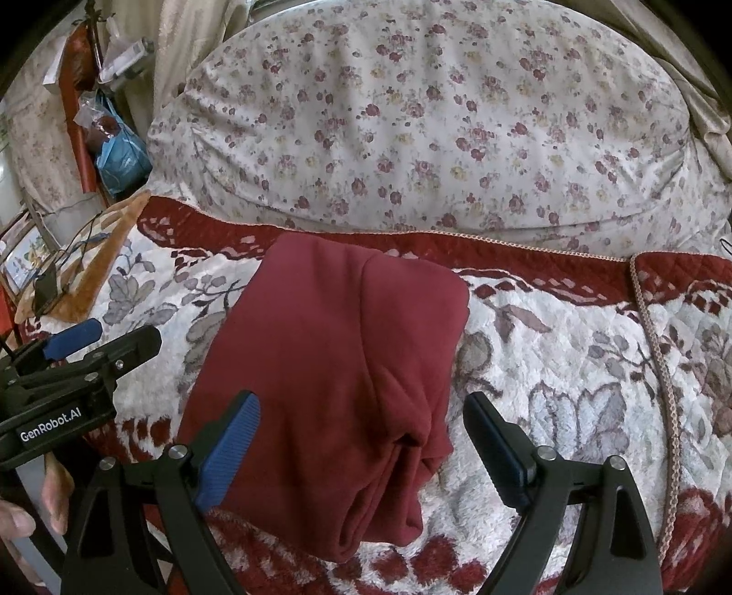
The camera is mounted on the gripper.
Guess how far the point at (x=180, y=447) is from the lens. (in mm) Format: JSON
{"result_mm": 67}
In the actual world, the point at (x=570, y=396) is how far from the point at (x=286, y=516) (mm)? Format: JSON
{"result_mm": 239}
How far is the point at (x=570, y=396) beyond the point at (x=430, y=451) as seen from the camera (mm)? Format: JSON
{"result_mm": 27}
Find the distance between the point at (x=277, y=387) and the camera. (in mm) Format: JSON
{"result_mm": 173}
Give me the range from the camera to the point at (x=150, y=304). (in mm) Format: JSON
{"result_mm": 371}
